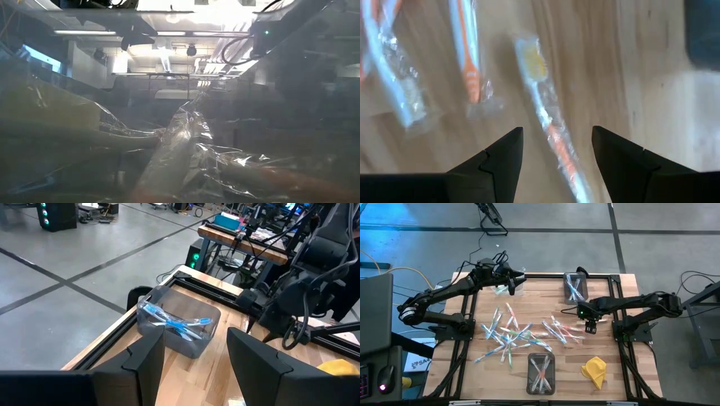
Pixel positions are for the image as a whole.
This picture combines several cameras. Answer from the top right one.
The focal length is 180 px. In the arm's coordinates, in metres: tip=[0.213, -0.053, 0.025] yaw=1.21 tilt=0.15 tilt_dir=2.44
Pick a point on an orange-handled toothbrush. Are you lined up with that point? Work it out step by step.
Orange-handled toothbrush: at (543, 107)
Where the gripper would land: (554, 114)
Offset right in the picture ≈ -0.010 m
Offset up in the picture ≈ 0.006 m
Picture right, in the arm's axes = (cos(yaw), sin(yaw)) = (cos(1.21), sin(1.21)) = (0.353, 0.936)
Picture up, in the arm's axes = (-sin(yaw), cos(yaw)) = (-0.936, 0.353)
Move = offset right · picture right + offset up · picture up = -0.010 · (0.353, 0.936) + 0.006 · (-0.936, 0.353) = (-0.009, -0.007) m
Goal = tip + move = (0.213, -0.053) + (-0.009, -0.007) = (0.204, -0.060) m
Length of the move = √((-0.009)² + (-0.007)²) = 0.011 m
Lined up (within 0.02 m)? 0.011 < 0.02, so yes
